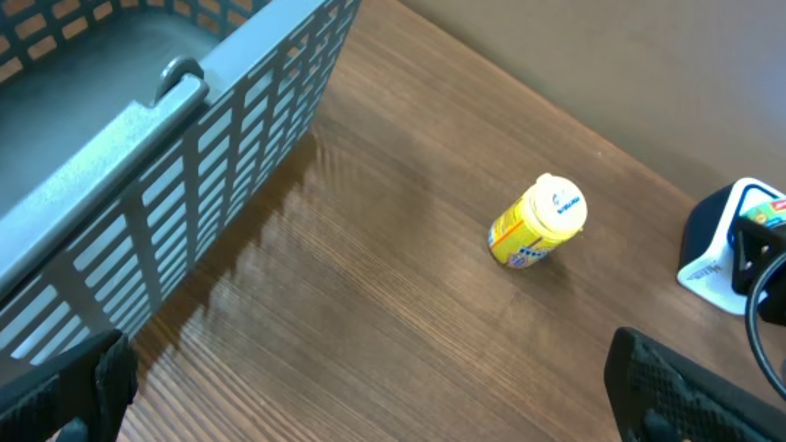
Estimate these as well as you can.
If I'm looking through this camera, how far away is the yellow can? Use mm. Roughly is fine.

~407mm

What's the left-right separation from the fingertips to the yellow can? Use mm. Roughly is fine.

right 152mm

